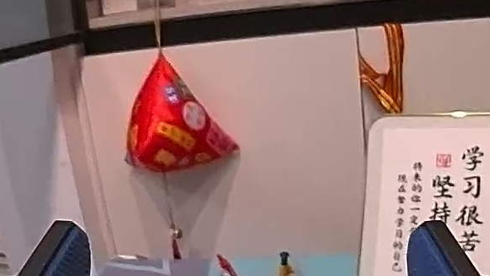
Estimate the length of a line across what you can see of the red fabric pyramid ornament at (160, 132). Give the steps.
Actual size: about 15.3 cm
Edge pixels: (127, 160), (198, 102)
Size in the image = sqrt((198 - 127)^2 + (160 - 102)^2) = 92 px
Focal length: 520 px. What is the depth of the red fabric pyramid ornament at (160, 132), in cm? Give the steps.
Distance = focal length * actual size / size in the image = 520 * 15.3 / 92 = 86.5 cm
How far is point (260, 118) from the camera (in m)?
0.925
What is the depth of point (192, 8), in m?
0.932
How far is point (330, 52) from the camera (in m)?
0.883
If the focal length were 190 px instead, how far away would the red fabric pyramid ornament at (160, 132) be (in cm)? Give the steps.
Distance = focal length * actual size / size in the image = 190 * 15.3 / 92 = 31.6 cm
